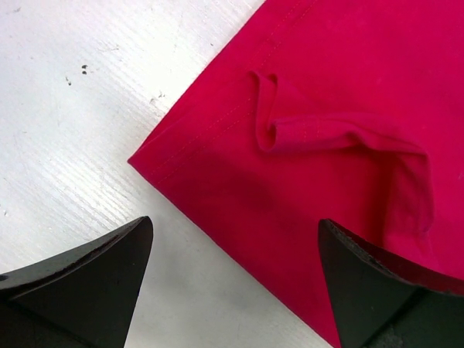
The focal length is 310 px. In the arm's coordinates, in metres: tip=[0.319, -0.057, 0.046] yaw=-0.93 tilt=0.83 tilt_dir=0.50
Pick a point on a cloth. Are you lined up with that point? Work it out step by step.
Cloth: pixel (403, 85)
Where the gripper would land if lowered straight down: (230, 215)
Offset right in the image ≈ 0.105 m
Offset up in the image ≈ 0.079 m
Image right, in the arm's axes = (cos(yaw), sin(yaw)) = (cos(-0.93), sin(-0.93)) = (0.598, -0.802)
Image up, in the arm's axes = (-sin(yaw), cos(yaw)) = (0.802, 0.598)
Move = offset right * image right + offset up * image up = 0.105 * (0.598, -0.802) + 0.079 * (0.802, 0.598) = (0.126, -0.037) m
Target = tip + move = (0.319, -0.057) + (0.126, -0.037) = (0.445, -0.094) m
Length of the move = sqrt(0.126^2 + (-0.037)^2) = 0.131 m
Lined up (within 0.02 m)? 0.131 >= 0.02, so no
